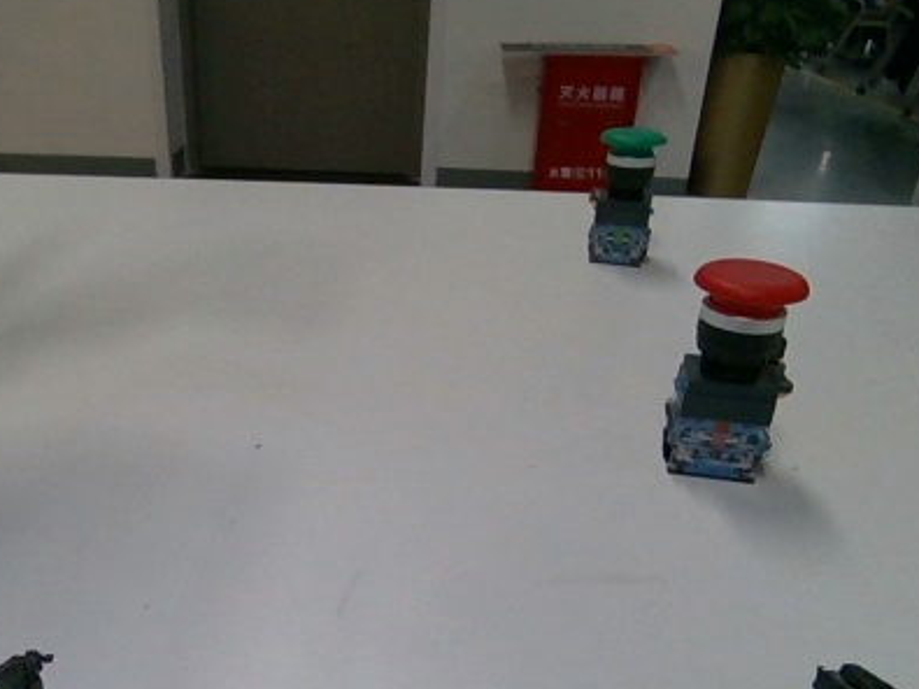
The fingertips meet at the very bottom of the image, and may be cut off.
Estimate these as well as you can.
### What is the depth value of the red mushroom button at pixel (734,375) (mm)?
324

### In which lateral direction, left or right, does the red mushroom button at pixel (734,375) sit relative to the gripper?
right

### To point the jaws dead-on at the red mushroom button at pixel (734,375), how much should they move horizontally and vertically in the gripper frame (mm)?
right 130, down 61

